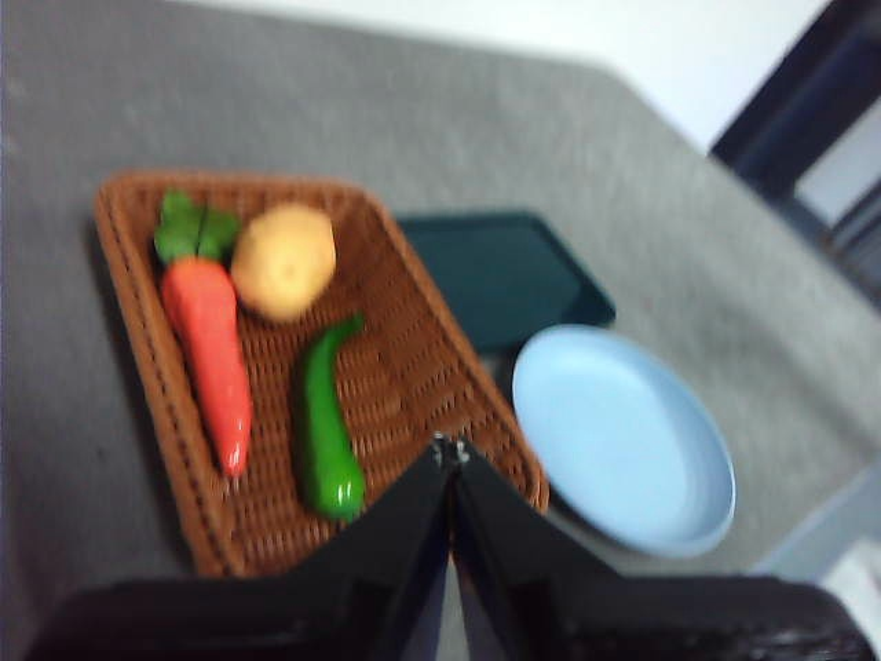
Input: Is the yellow-brown potato narrow enough to fit in a gripper that opens to 10 cm?
[a] Yes
[b] No
Output: a
Input: Which way, up or down in the image, would the dark-green pepper have to slide to end up at the yellow-brown potato?
[a] down
[b] up
Output: b
Input: To be placed on the yellow-brown potato, does the brown wicker basket at pixel column 153, row 400 have to go down or up in the frame?
[a] up
[b] down
Output: a
Input: Which way along the image's horizontal axis does the brown wicker basket at pixel column 153, row 400 need to go to meet the dark-green pepper? Pick left or right.
[a] left
[b] right
Output: b
